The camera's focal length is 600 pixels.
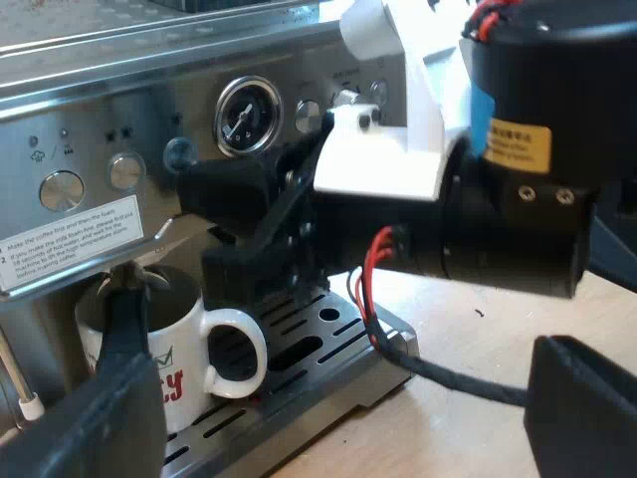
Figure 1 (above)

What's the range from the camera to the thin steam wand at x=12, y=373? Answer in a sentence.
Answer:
The scene depth at the thin steam wand at x=12, y=373 is 15.1 inches.
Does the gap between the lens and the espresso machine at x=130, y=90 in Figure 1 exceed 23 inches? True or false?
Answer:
False
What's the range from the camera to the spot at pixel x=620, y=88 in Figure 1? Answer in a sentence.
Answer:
Measured from the camera, the spot at pixel x=620, y=88 in Figure 1 is 6.8 inches away.
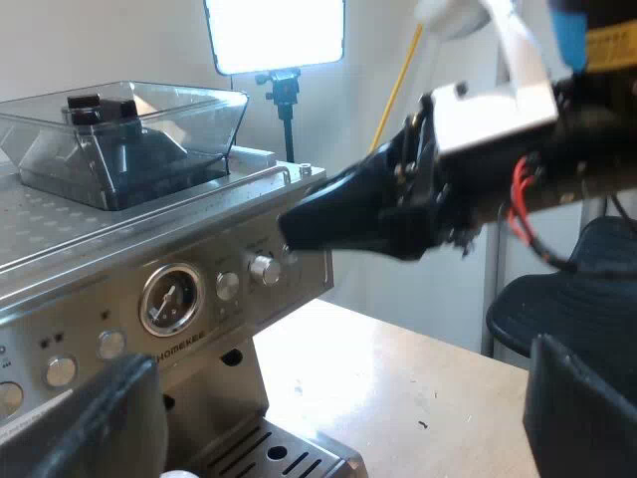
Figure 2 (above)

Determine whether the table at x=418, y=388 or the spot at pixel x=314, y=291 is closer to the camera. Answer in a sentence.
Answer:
In the comparison between the table at x=418, y=388 and the spot at pixel x=314, y=291, the closer to the camera is the spot at pixel x=314, y=291.
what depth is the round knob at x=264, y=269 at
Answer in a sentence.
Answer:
The scene depth at the round knob at x=264, y=269 is 16.0 inches.
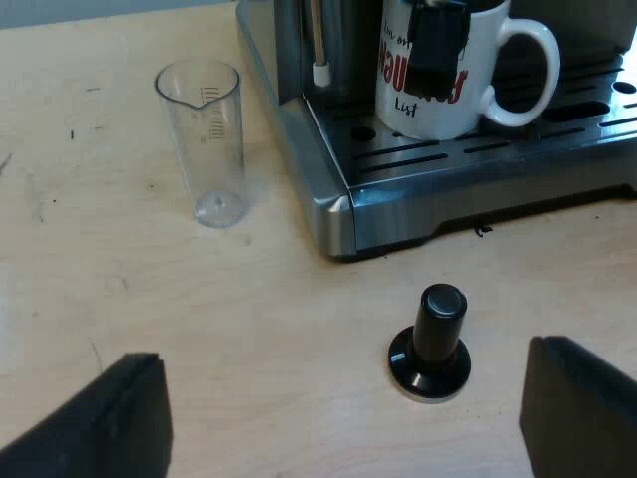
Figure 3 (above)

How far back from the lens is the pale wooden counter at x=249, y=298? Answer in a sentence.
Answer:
Seen from the camera, the pale wooden counter at x=249, y=298 lies at a depth of 15.9 inches.
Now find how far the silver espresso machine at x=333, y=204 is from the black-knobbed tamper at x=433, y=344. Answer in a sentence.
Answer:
The straight-line distance between the black-knobbed tamper at x=433, y=344 and the silver espresso machine at x=333, y=204 is 4.5 inches.
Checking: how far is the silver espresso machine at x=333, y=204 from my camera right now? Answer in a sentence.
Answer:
The estimated depth of the silver espresso machine at x=333, y=204 from the camera is 15.4 inches.
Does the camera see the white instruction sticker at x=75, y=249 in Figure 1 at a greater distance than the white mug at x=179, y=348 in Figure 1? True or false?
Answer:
False
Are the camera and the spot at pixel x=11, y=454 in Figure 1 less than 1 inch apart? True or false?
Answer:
False
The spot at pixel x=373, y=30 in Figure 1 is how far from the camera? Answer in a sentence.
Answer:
Measured from the camera, the spot at pixel x=373, y=30 in Figure 1 is 9.3 inches away.
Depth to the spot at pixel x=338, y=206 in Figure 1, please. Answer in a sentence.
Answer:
The estimated depth of the spot at pixel x=338, y=206 in Figure 1 from the camera is 9.4 inches.
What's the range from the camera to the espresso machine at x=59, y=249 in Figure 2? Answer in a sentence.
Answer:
The espresso machine at x=59, y=249 in Figure 2 appears at a camera distance of 12.9 inches.
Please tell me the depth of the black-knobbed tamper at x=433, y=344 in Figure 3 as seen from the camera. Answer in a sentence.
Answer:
From the lens, the black-knobbed tamper at x=433, y=344 in Figure 3 is about 13.2 inches away.
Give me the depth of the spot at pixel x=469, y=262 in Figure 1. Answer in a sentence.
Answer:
In camera coordinates, the spot at pixel x=469, y=262 in Figure 1 has a depth of 9.1 inches.
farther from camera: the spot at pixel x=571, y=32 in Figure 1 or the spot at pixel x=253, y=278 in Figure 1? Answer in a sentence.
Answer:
From the camera's viewpoint, the farther of the spot at pixel x=571, y=32 in Figure 1 and the spot at pixel x=253, y=278 in Figure 1 is the spot at pixel x=253, y=278 in Figure 1.
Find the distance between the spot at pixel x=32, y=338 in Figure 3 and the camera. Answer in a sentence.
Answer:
In camera coordinates, the spot at pixel x=32, y=338 in Figure 3 has a depth of 15.0 inches.
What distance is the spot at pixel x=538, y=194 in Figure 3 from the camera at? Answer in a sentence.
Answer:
The z-distance from the camera to the spot at pixel x=538, y=194 in Figure 3 is 17.2 inches.
